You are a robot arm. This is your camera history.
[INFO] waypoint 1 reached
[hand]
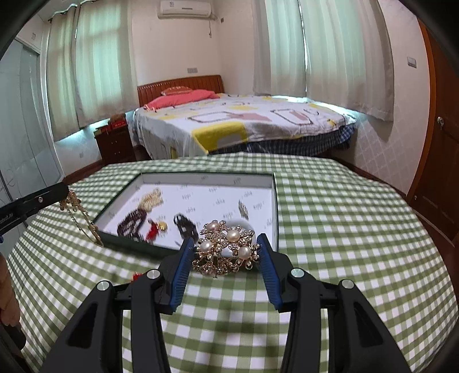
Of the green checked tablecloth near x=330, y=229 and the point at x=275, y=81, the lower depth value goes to the green checked tablecloth near x=330, y=229.
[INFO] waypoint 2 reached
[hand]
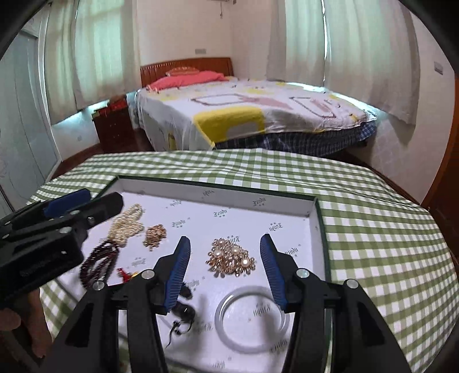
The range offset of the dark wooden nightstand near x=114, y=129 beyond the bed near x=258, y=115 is 46.9 inches.
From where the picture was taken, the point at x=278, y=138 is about 21.3 inches away.
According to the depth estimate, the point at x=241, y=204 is 9.7 inches from the camera.
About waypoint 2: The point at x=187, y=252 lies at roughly 4.2 inches from the camera.
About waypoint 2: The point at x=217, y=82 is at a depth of 63.2 inches.
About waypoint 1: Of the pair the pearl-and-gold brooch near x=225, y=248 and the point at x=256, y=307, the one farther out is the point at x=256, y=307.
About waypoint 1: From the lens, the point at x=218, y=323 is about 6.4 inches away.
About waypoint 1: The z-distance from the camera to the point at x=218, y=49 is 85.9 inches.
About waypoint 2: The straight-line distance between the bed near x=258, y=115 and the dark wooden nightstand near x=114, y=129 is 75.0 inches.
